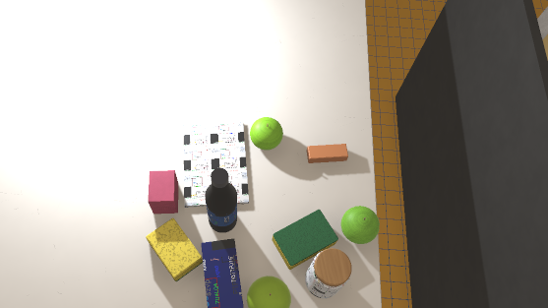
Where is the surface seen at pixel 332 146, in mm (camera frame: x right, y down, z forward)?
(128, -18, 1103)

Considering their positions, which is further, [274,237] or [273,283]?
[274,237]

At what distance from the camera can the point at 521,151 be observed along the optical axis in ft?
3.396

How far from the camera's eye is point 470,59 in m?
1.305

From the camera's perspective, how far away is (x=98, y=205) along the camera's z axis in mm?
1033

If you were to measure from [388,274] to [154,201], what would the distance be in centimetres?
98.4

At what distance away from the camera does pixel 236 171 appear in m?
1.077

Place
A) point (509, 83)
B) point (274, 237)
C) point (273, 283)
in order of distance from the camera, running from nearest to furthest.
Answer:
point (273, 283), point (274, 237), point (509, 83)

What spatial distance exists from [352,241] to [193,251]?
0.318m

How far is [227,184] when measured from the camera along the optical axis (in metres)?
0.852

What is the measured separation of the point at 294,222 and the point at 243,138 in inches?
9.14

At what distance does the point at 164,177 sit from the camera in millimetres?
990

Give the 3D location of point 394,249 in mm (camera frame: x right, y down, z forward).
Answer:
(408, 325, 1712)

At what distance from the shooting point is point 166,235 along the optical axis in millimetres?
976

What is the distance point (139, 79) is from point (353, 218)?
0.601m

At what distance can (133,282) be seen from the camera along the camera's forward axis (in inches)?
38.21

